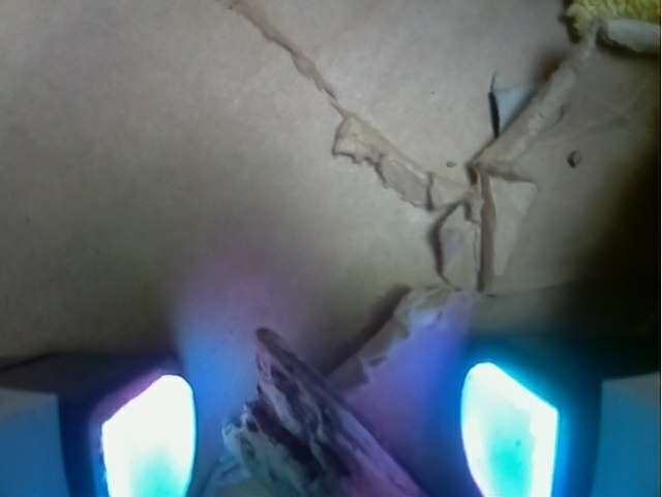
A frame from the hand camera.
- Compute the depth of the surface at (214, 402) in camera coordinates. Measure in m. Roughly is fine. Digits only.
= 0.06
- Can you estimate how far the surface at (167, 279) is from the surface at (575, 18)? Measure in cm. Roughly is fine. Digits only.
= 9
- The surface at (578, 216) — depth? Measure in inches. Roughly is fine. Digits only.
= 3
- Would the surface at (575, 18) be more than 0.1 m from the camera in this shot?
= No.
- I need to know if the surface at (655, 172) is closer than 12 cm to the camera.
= Yes.
